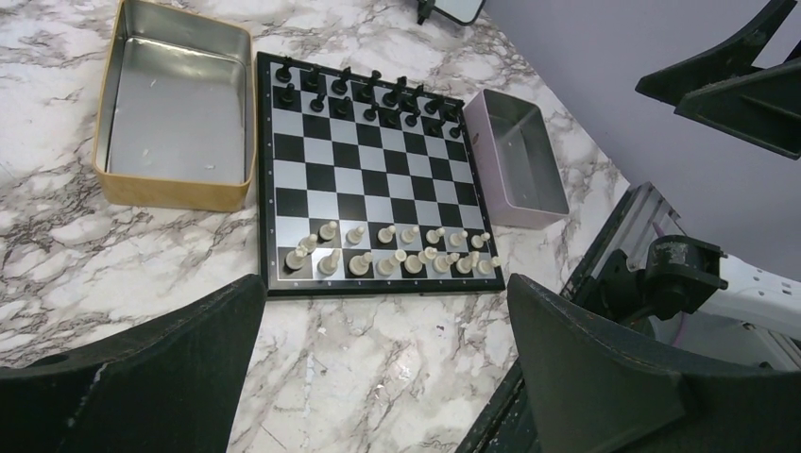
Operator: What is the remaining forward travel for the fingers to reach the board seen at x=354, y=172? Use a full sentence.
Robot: The remaining forward travel before the fingers are even with the board seen at x=354, y=172 is 0.262 m.
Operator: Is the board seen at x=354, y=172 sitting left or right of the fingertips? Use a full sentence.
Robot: Horizontally, the board seen at x=354, y=172 is offset from the gripper to the left.
